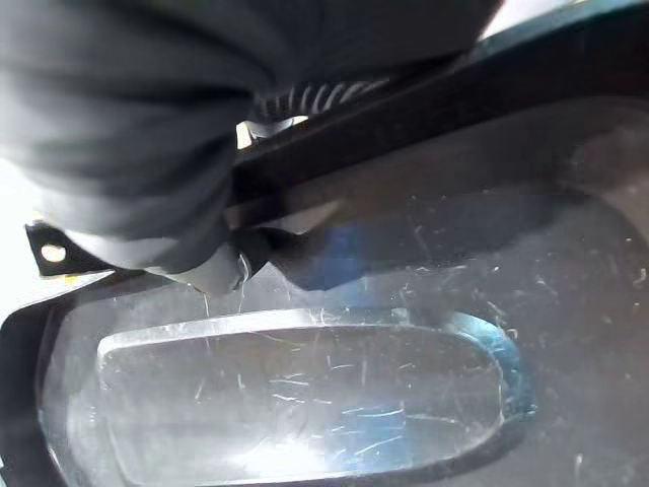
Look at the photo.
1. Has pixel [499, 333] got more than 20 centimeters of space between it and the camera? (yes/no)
no
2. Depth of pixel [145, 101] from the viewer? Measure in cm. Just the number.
5.0
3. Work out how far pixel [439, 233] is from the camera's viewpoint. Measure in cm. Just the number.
10.6
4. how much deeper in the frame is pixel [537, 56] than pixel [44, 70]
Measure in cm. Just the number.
4.1
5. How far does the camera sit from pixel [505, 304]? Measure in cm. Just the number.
10.1
